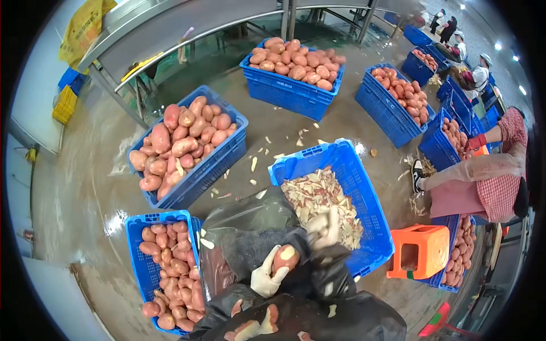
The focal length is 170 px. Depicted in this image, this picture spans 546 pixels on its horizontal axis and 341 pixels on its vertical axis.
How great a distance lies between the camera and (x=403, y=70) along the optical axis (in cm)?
144.8

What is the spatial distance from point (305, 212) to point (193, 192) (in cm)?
57.4

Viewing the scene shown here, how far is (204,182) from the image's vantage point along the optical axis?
0.832m

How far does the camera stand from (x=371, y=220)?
68.7 cm

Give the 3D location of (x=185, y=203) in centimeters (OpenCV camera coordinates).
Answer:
(-47.1, 19.5, 82.9)

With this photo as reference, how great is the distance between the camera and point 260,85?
0.985m

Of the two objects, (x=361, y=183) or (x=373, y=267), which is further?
(x=361, y=183)

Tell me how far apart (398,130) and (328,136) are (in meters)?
0.509

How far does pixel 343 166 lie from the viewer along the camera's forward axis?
0.828m

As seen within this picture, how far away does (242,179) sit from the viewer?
95.9 cm

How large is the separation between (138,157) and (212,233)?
21.55 inches

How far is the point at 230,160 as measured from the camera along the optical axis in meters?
0.879

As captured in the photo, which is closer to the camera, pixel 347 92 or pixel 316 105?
pixel 316 105

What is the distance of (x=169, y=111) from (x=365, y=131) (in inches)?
47.38

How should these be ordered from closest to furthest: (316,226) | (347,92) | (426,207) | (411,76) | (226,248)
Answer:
(316,226)
(226,248)
(426,207)
(347,92)
(411,76)

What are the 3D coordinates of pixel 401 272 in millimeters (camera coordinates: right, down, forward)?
(714, 586, 639)

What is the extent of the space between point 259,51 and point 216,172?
2.351 ft

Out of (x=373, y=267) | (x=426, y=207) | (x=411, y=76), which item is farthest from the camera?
(x=411, y=76)

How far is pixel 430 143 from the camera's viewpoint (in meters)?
0.917

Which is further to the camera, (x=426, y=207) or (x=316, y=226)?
(x=426, y=207)

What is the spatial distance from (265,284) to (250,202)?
0.249 m

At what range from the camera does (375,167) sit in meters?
1.000

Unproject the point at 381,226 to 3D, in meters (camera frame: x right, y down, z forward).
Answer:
(0.468, 0.259, 0.627)
